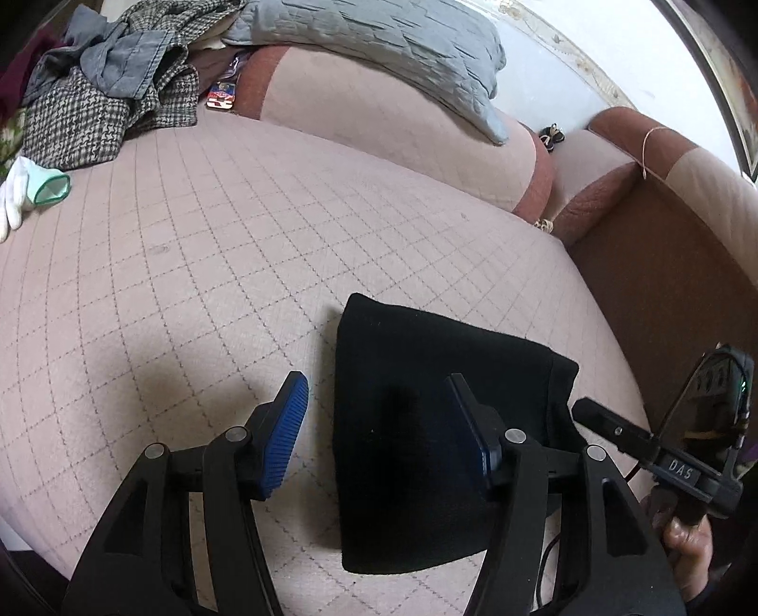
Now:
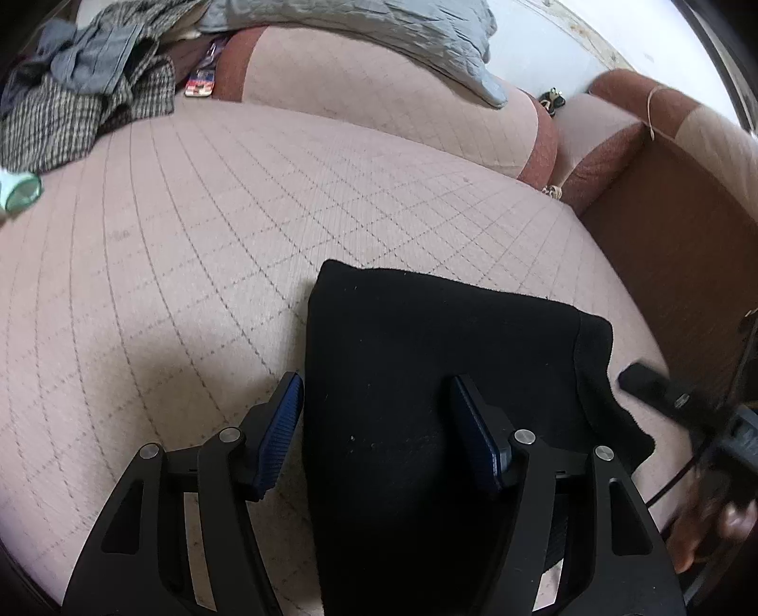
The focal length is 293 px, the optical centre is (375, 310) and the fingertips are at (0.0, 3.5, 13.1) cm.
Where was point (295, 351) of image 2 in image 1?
[321, 365]
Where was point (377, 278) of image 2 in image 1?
[396, 315]
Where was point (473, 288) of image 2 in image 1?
[465, 325]
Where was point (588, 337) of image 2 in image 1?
[559, 372]
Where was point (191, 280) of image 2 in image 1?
[231, 299]
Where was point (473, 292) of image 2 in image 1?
[466, 328]
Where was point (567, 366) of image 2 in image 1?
[538, 395]
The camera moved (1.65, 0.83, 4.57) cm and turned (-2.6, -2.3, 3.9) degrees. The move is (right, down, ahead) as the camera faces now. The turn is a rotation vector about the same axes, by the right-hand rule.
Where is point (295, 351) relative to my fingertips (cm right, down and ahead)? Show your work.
Match in image 1: (321, 365)
Lens distortion: small
With the camera's turn undone = (321, 365) rotated by (2.6, 2.3, -3.9) degrees = (337, 354)
Parallax in x = 337 − 295 = 42 px
Pixels from centre = 337 − 375 = -38 px
Depth = (focal length × move right − pixels from centre × move ahead) / parallax = (293 × 1.65 − (-38) × 4.57) / 42 = (483.45 − (-173.66)) / 42 = 657.11 / 42 = 15.6 cm
Right of the camera ≈ -4.4 cm
Down from the camera ≈ 2.3 cm
Offset = (right, down, depth) − fingertips = (-4.4, 2.3, 15.6) − (0.0, 3.5, 13.1) = (-4.4, -1.2, 2.5) cm
If I closed now, would that point be between the fingertips? no
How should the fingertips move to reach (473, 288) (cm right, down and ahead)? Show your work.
Match in image 1: (465, 325)
Lens distortion: too large to triangulate
Depth by eye ≈ 15.6 cm
Right of the camera ≈ 5.4 cm
Down from the camera ≈ -1.2 cm
Offset = (right, down, depth) − fingertips = (5.4, -1.2, 15.6) − (0.0, 3.5, 13.1) = (5.4, -4.7, 2.5) cm
If I closed now, would that point be between the fingertips? no
